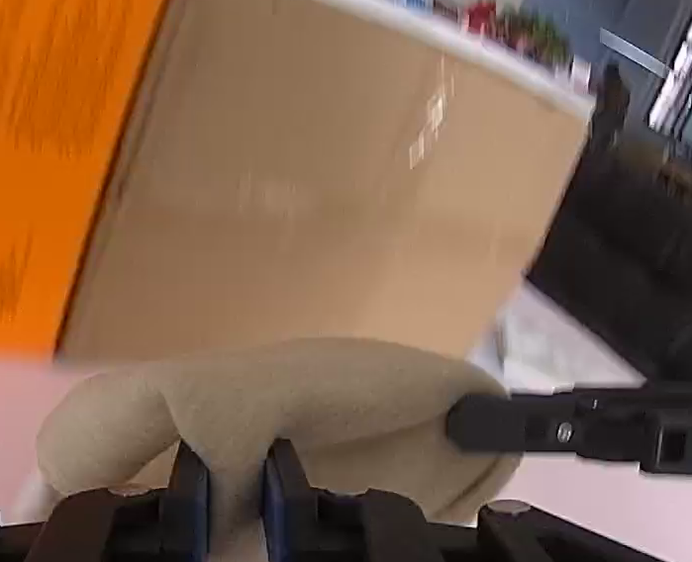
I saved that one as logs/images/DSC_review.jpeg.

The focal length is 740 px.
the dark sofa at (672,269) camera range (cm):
183.4
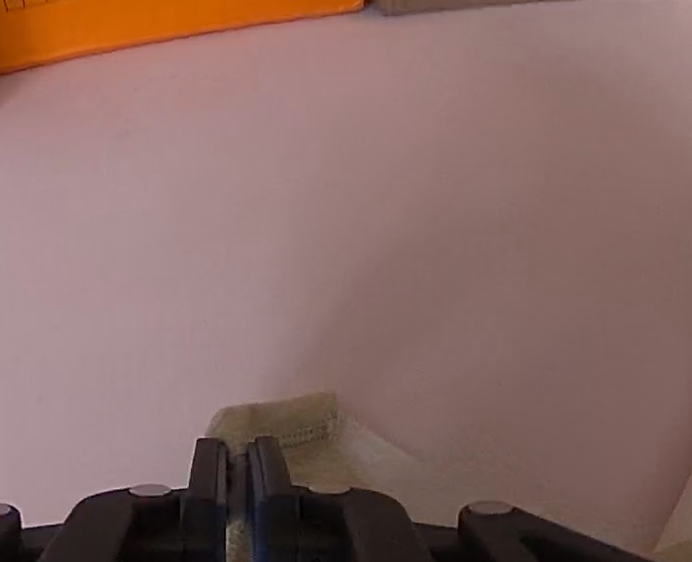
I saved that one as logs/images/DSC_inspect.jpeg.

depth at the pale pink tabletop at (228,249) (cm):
23.8
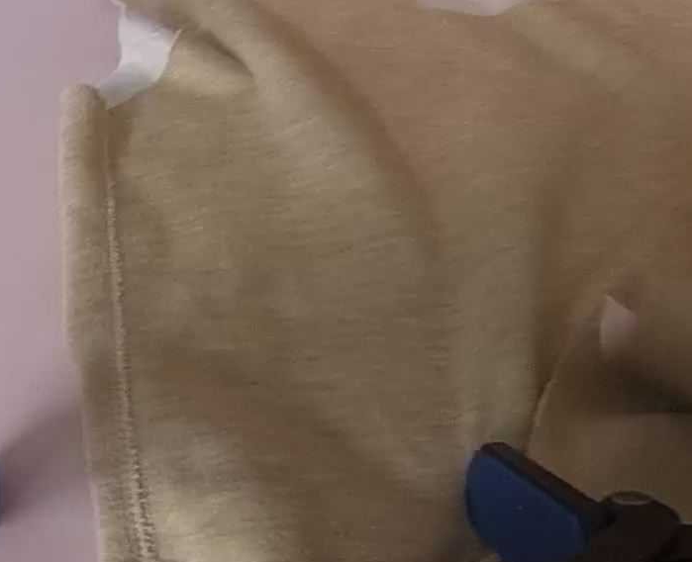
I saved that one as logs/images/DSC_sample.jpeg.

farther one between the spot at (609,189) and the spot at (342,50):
spot at (342,50)
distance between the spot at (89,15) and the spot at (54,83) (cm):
4.4
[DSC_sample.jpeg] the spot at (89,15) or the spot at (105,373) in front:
spot at (105,373)
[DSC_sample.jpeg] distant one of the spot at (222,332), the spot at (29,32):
spot at (29,32)
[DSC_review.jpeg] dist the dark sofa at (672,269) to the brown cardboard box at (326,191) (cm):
160.2
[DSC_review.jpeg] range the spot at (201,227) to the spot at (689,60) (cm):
654.4
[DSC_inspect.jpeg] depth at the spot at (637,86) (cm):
32.6
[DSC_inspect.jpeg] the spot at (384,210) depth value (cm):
25.5
